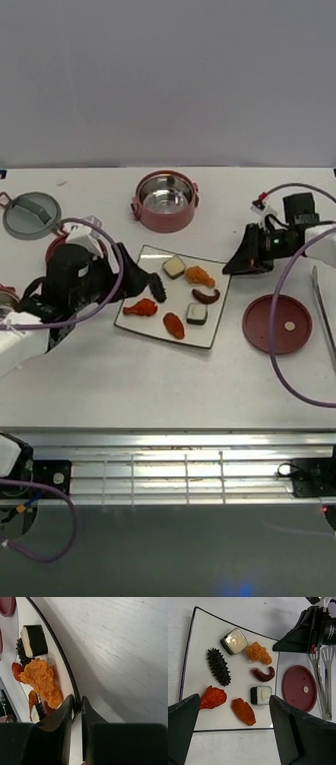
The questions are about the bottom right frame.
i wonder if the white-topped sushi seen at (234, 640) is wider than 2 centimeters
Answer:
yes
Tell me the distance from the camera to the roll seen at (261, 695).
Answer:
29.2 centimeters
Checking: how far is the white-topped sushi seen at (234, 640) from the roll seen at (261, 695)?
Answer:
12.5 centimeters
